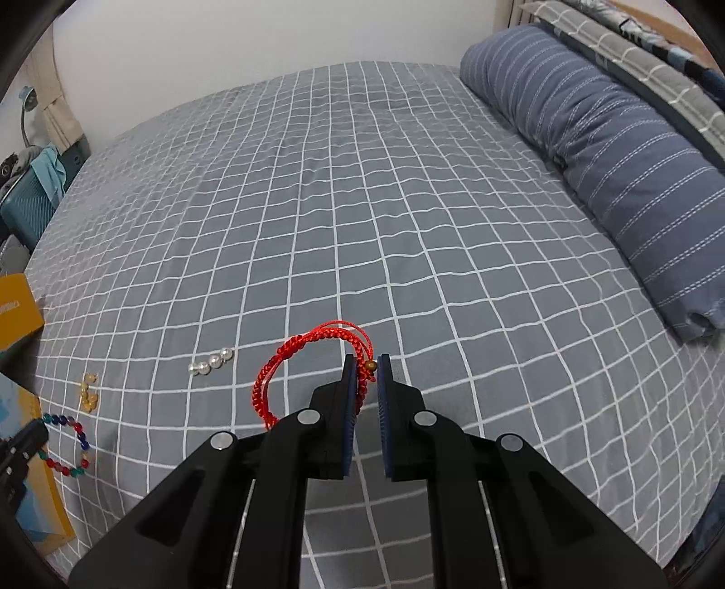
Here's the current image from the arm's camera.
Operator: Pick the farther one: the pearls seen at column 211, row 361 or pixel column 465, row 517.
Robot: pearls seen at column 211, row 361
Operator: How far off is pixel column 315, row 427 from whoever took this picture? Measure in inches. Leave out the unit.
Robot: 2.7
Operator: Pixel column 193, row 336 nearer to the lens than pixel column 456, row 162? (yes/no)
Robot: Yes.
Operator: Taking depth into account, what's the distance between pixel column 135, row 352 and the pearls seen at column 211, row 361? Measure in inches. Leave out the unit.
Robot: 4.7
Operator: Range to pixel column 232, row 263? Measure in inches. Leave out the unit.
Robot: 11.7
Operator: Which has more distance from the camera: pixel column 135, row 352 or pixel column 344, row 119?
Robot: pixel column 344, row 119
